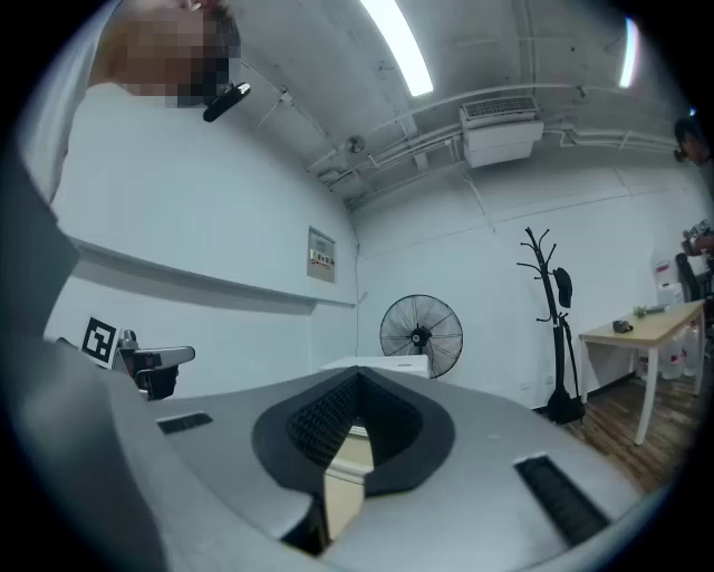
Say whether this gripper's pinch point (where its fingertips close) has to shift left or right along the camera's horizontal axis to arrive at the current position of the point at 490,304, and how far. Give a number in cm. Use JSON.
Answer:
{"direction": "right", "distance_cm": 137.2}

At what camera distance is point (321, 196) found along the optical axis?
2.031m

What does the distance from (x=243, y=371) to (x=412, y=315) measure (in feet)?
4.861

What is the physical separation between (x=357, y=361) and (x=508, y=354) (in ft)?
5.329

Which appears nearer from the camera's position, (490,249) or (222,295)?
(222,295)

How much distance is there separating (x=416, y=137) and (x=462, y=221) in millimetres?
1143

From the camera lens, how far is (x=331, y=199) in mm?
2234

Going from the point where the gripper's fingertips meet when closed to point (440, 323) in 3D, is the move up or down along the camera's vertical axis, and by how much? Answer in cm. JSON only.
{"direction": "down", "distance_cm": 32.8}

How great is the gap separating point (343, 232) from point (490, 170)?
2.190 m

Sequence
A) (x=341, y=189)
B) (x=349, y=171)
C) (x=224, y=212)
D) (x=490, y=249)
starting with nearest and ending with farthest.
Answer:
(x=224, y=212) < (x=490, y=249) < (x=349, y=171) < (x=341, y=189)

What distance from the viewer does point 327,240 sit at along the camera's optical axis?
6.651 ft

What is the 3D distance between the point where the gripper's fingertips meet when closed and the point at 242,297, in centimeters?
135.3

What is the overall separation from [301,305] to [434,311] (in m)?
1.273

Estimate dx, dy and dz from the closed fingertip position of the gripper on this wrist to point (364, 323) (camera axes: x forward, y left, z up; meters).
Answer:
(2.057, -0.089, -0.507)

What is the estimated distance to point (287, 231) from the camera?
1.441 metres

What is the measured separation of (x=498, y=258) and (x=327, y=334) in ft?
6.604

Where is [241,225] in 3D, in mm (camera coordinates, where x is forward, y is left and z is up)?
(1061, 857, 409)

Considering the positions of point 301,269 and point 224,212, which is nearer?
point 224,212

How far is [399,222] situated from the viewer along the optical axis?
2.205m

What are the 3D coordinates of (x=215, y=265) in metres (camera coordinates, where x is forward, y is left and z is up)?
(0.865, 0.887, 0.096)

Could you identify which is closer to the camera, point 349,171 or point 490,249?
point 490,249

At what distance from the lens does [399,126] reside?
1.497 metres

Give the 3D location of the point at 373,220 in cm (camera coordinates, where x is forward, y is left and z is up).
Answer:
(244.0, -22.8, 90.3)

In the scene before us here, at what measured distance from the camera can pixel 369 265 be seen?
91.77 inches

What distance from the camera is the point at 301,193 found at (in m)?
1.702

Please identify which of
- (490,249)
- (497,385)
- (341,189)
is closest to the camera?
(497,385)

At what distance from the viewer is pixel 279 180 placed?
4.736ft
